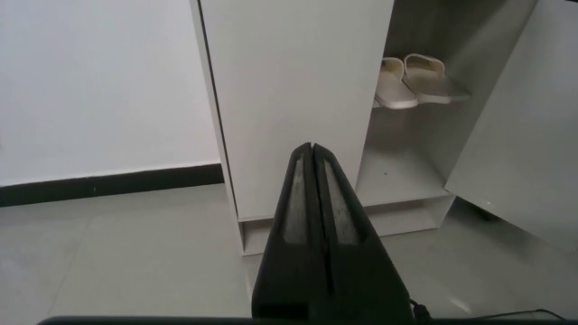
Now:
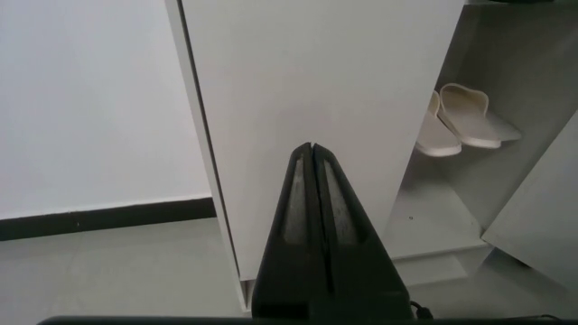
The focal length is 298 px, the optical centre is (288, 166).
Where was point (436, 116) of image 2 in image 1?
[401, 80]
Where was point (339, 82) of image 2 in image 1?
[313, 37]
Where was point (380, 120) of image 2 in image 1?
[346, 70]
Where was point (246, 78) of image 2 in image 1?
[245, 32]
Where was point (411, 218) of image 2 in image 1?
[385, 174]
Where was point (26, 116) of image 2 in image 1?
[55, 86]
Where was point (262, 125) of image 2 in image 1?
[257, 71]
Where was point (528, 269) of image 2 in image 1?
[489, 221]
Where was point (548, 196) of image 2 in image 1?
[489, 142]
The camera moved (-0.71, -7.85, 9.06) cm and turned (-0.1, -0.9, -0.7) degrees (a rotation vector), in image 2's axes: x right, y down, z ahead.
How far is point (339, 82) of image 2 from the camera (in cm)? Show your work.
In image 1: (313, 37)
Lens distortion: small
Corrected for the turn = (313, 37) rotated by (0.1, 0.9, 0.7) degrees = (319, 37)
Parallax in y = 37 − 82 = -45 px
Pixels from centre = 37 − 166 = -129 px
Depth = (focal length × move down − pixels from centre × move ahead) ÷ parallax = (298 × (-7.85) − (-129) × 9.06) ÷ (-45) = (-2339.3 − (-1168.74)) ÷ (-45) = -1170.56 ÷ (-45) = 26.0 cm
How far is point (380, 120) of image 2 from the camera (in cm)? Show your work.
In image 1: (346, 70)
Lens distortion: small
Corrected for the turn = (346, 70) rotated by (0.1, 0.9, 0.7) degrees = (352, 70)
Parallax in y = 70 − 120 = -50 px
Pixels from centre = 70 − 166 = -96 px
Depth = (focal length × move down − pixels from centre × move ahead) ÷ parallax = (298 × (-7.85) − (-96) × 9.06) ÷ (-50) = (-2339.3 − (-869.76)) ÷ (-50) = -1469.54 ÷ (-50) = 29.4 cm
